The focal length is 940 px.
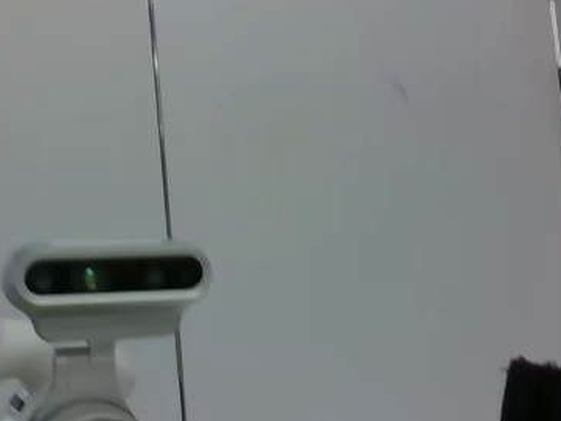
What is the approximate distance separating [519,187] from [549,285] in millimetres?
102

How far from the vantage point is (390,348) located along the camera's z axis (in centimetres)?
91.8

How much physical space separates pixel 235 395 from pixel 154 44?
33.9 centimetres

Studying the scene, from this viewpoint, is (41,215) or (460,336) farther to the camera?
(460,336)

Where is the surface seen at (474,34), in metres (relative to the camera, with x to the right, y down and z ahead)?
(0.196, -0.178, 0.970)

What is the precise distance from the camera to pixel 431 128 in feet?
3.116

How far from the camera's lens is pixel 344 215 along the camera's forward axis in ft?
3.012

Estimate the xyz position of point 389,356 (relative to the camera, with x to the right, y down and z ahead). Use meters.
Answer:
(0.104, 0.141, 0.917)

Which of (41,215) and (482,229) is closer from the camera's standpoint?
(41,215)

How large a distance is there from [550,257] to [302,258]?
258mm

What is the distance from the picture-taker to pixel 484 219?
95.5 centimetres

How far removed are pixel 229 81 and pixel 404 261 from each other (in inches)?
9.66

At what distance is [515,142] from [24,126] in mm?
485

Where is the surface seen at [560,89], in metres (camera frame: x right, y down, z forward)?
(0.283, -0.123, 0.984)

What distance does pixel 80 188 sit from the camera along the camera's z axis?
2.794 ft

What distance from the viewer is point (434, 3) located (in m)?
0.963

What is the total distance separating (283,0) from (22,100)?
27.1 centimetres

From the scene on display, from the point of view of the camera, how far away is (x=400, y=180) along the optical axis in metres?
0.936

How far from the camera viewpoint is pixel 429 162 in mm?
946

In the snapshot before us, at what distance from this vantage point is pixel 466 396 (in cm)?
93.5
